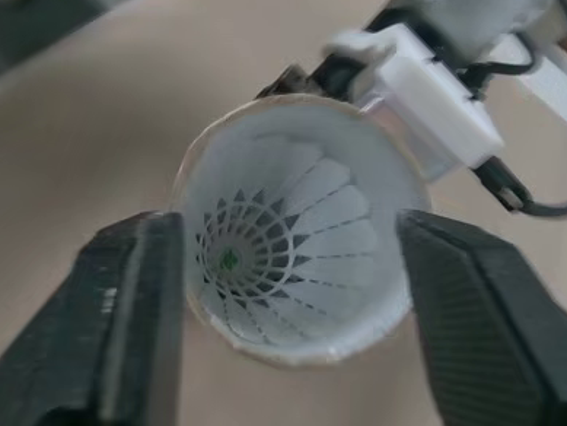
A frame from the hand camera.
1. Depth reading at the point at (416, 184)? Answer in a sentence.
The point at (416, 184) has a depth from the camera of 0.167 m.
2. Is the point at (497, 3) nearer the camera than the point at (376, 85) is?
No.
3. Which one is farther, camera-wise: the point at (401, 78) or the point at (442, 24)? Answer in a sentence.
Of the pair the point at (401, 78) and the point at (442, 24), the one farther out is the point at (442, 24).
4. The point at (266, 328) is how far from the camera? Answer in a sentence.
Looking through the camera, the point at (266, 328) is about 0.175 m away.
